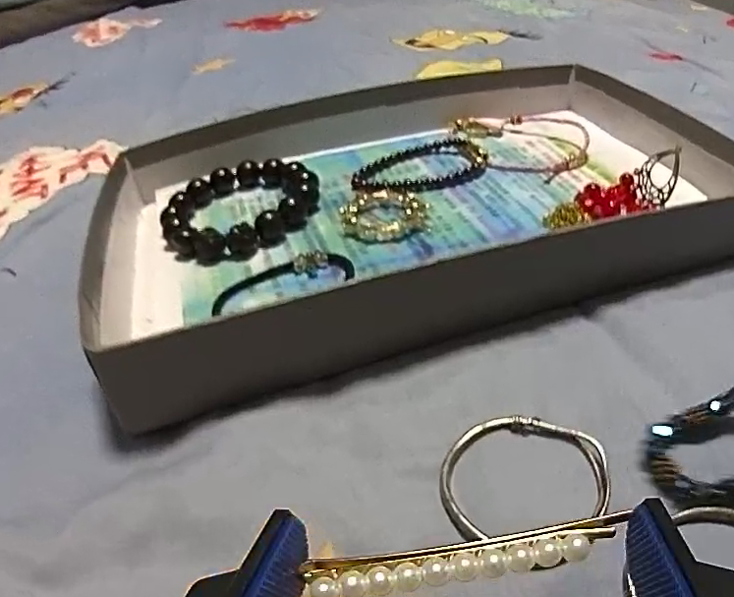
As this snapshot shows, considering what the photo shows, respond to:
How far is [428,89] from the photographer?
1.167 ft

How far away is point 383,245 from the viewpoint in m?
0.27

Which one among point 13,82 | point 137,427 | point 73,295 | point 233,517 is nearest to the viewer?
point 233,517

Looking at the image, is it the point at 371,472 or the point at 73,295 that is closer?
the point at 371,472

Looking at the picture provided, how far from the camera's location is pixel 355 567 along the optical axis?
0.363 feet

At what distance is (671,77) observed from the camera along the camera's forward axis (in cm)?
47.4

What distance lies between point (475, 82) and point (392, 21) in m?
0.38

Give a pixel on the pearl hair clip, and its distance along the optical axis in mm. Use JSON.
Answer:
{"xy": [459, 562], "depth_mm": 109}

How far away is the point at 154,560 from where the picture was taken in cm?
14.7

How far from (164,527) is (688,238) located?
0.21 m

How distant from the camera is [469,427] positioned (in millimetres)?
175

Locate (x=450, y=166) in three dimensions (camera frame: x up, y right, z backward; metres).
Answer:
(0.073, 0.044, -0.326)

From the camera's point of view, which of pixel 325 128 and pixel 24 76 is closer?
pixel 325 128

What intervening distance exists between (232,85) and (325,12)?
33.9 cm

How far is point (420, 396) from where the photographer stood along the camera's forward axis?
7.35 inches

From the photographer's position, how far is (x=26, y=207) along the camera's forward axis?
0.35 meters

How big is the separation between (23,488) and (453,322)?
6.26 inches

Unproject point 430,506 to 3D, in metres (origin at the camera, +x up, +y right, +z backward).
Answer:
(-0.056, 0.016, -0.156)

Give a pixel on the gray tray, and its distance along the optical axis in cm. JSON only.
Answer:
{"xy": [428, 314], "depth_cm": 19.8}
